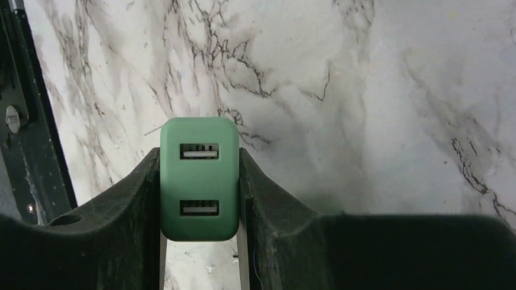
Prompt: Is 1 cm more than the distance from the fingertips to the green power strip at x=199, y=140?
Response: No

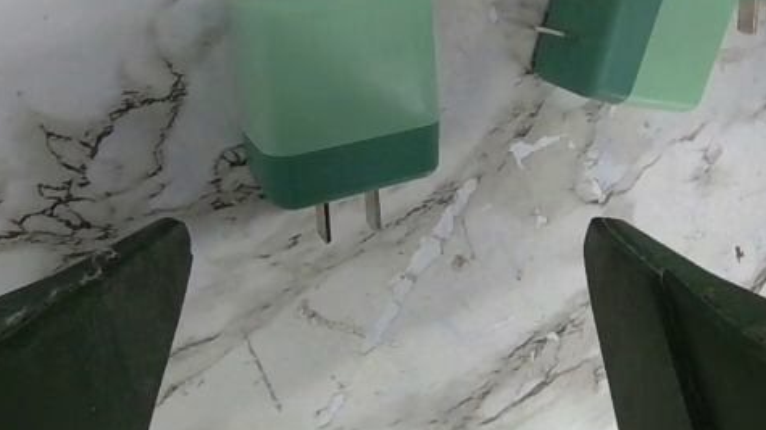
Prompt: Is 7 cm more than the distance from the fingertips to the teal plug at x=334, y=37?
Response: Yes

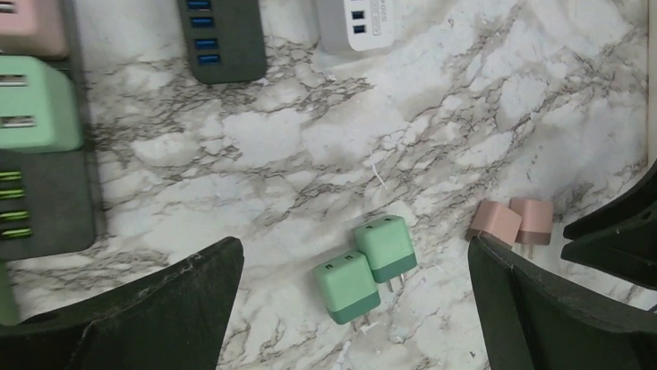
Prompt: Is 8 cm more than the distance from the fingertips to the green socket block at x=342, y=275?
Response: No

